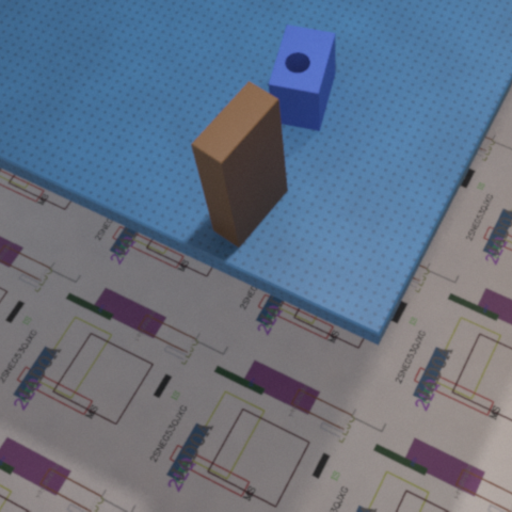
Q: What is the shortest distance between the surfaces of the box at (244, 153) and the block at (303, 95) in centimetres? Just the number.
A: 6
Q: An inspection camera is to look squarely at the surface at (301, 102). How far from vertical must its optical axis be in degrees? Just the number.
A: 90
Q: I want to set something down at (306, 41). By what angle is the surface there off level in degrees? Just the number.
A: 0
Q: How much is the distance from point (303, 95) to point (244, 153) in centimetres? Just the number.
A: 15
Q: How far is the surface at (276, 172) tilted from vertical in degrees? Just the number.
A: 0
